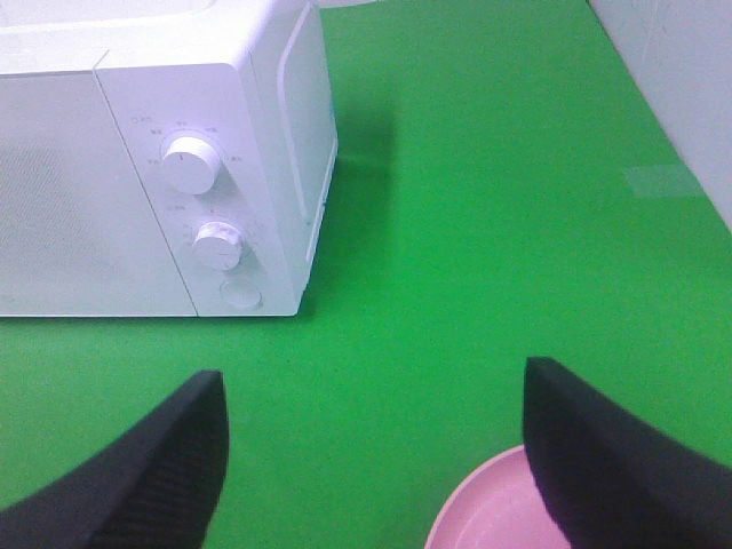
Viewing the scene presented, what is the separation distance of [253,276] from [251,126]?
0.14 meters

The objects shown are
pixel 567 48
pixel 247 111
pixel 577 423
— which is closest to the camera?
pixel 577 423

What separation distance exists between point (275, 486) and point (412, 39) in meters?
0.78

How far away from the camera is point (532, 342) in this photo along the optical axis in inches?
18.99

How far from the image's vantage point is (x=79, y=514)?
0.07 meters

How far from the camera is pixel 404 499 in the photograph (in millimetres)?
392

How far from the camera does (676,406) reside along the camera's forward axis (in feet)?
1.41

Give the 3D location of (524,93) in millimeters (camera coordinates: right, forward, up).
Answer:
(218, 795, 222)

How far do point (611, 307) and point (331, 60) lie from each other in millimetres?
621

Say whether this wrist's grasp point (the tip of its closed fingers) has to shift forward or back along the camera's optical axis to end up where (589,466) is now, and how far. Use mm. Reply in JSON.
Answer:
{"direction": "back", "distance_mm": 29}

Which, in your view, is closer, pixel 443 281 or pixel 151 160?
pixel 151 160

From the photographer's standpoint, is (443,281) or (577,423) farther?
(443,281)

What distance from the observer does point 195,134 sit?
38.5 centimetres

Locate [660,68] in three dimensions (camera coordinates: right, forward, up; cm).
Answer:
(35.9, 70.7, 22.7)

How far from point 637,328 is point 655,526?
456 mm

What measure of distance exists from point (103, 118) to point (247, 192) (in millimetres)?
104

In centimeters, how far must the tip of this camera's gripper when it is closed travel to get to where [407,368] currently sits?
35.8

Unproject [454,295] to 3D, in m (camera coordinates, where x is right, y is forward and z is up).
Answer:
(0.081, 0.528, -0.039)

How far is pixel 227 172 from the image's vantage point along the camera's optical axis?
40.4 centimetres

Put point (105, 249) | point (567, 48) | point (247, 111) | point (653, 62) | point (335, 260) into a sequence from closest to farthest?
point (247, 111) → point (105, 249) → point (335, 260) → point (653, 62) → point (567, 48)

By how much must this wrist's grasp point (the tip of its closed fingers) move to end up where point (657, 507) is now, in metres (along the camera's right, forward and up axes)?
(0.036, -0.049, 0.000)

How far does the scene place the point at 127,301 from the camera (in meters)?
0.51

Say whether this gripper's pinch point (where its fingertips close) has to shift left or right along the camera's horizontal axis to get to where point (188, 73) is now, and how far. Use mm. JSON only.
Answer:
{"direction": "left", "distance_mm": 111}

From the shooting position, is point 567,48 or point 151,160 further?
point 567,48

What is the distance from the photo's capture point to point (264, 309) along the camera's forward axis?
502mm

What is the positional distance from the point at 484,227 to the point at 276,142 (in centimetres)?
25.7

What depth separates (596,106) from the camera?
0.75 m
